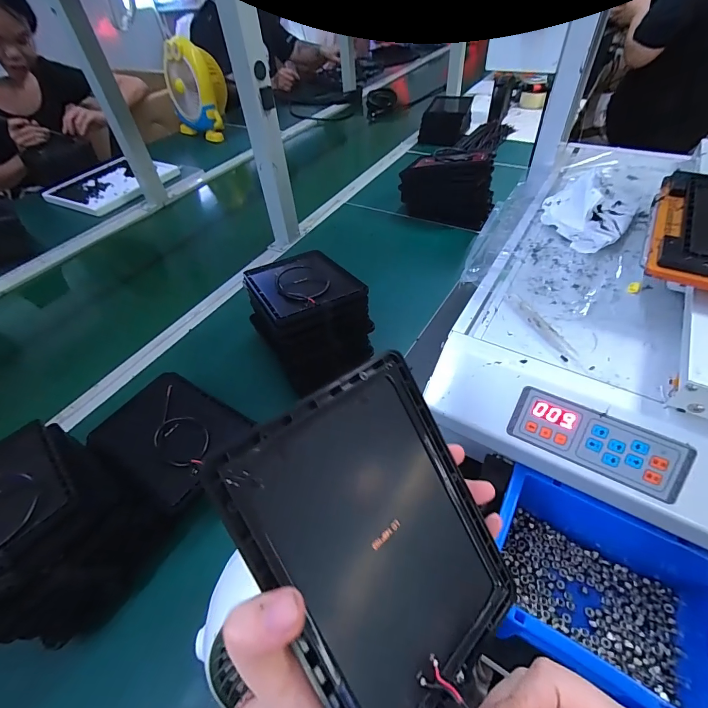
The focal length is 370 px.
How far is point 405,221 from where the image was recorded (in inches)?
33.17

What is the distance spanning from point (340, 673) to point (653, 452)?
25.4cm

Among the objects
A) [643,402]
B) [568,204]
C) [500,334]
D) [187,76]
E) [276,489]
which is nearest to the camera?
[276,489]

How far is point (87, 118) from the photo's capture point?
1.153 metres

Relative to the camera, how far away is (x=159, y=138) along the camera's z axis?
1432 mm

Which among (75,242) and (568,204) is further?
(75,242)

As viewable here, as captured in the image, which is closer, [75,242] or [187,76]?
[75,242]

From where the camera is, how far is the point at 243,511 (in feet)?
0.473

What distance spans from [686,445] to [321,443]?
0.264m

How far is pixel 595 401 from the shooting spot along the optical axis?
0.922ft

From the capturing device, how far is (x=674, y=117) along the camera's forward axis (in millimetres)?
1750

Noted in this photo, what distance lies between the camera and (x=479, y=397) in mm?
314

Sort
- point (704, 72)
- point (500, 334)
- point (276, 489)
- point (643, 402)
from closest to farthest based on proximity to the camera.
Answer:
point (276, 489) → point (643, 402) → point (500, 334) → point (704, 72)

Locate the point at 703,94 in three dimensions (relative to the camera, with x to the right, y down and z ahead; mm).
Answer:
(1583, -1176, 1657)

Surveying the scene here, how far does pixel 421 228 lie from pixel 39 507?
0.783m

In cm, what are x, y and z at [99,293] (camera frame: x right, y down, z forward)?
(-73.5, -17.4, 105.5)

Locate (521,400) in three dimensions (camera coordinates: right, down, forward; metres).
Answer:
(0.138, 0.038, 0.300)

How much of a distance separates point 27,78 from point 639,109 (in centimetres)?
250.7

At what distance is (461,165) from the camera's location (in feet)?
2.440

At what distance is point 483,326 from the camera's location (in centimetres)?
34.1

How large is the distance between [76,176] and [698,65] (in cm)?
251.5

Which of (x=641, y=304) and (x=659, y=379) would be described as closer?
(x=659, y=379)

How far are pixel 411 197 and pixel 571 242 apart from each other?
0.470 m
